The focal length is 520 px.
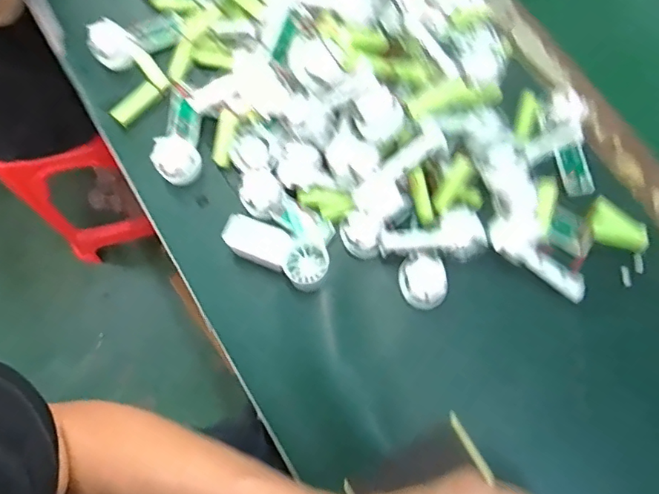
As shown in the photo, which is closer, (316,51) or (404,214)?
(316,51)

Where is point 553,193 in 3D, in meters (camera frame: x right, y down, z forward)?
(0.195, -0.047, 0.451)

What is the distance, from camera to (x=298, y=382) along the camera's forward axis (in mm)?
486

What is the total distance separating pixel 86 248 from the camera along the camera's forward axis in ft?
4.17

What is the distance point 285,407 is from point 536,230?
278mm

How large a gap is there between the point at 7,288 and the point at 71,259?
0.613 feet

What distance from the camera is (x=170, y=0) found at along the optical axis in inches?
21.77

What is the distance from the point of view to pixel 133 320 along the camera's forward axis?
1.28 meters

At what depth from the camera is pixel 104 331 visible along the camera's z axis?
1.28 metres

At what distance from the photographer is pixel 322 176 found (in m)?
0.47

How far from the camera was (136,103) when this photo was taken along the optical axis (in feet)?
1.71

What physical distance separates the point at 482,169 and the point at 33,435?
0.39 meters

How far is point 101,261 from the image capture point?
50.53 inches

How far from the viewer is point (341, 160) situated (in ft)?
1.49

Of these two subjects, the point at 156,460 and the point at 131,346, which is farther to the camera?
the point at 131,346

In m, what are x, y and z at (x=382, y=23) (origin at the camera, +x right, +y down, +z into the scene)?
(0.045, -0.188, 0.433)

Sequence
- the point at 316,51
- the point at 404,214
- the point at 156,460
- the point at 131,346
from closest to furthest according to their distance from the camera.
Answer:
the point at 156,460
the point at 316,51
the point at 404,214
the point at 131,346

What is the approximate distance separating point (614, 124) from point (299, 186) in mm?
320

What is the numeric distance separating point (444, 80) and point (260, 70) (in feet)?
0.55

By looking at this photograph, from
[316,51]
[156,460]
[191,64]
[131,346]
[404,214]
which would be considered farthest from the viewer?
[131,346]

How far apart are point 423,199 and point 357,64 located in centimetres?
12.7

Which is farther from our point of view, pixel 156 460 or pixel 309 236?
pixel 309 236

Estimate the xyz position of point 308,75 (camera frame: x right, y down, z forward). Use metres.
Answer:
(-0.018, -0.144, 0.433)
